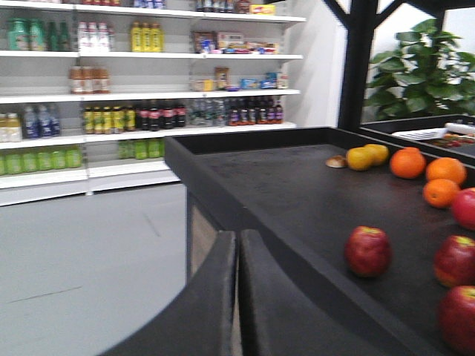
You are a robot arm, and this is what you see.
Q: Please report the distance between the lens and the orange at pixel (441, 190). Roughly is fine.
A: 34 in
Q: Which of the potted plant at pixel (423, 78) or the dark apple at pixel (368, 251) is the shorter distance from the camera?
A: The dark apple
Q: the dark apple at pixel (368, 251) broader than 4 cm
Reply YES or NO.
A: YES
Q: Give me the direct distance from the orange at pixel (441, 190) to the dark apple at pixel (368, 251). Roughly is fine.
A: 16 in
